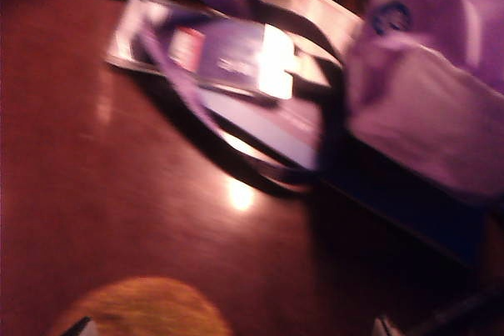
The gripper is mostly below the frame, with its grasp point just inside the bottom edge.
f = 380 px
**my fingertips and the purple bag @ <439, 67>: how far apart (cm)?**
14 centimetres

